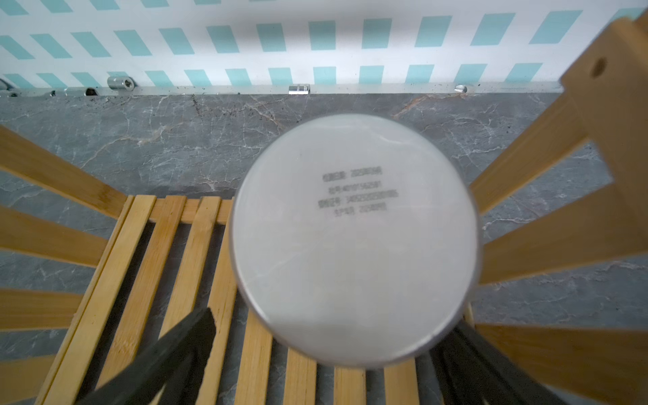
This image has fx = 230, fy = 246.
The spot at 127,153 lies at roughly 26cm from the camera.
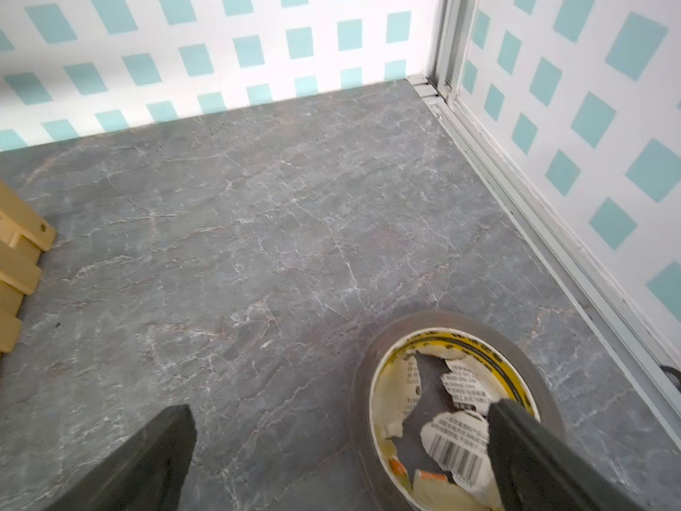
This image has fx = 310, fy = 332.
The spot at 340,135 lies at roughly 33cm from the camera.
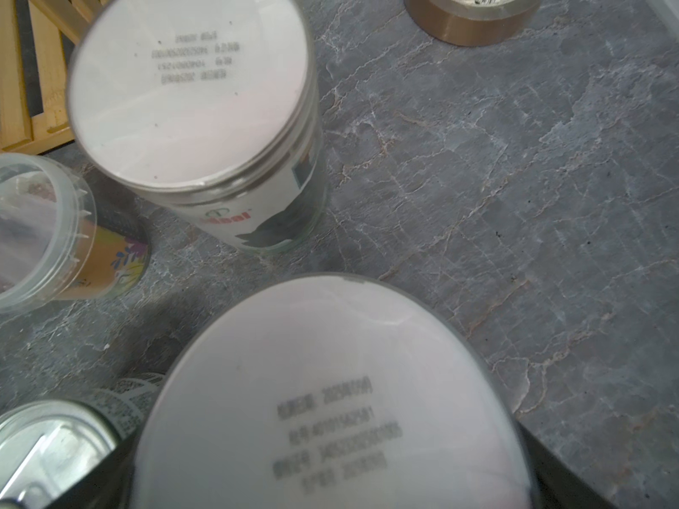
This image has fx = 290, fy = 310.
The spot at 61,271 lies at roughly 12cm from the camera.
